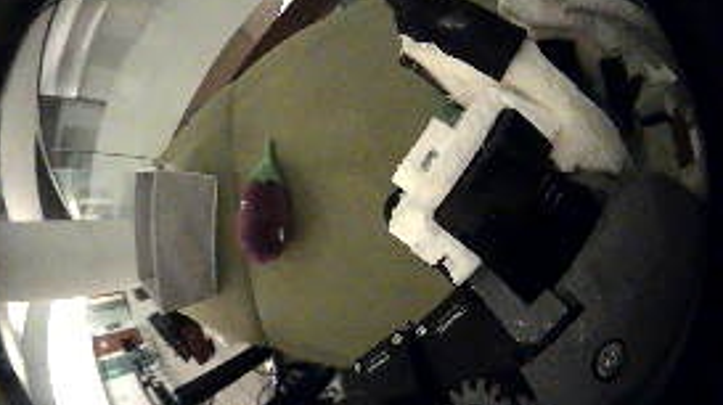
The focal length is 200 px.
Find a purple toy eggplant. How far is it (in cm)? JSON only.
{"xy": [266, 205], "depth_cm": 28.3}
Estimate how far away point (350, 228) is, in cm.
31.5
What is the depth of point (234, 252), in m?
0.440
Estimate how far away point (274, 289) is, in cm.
38.7
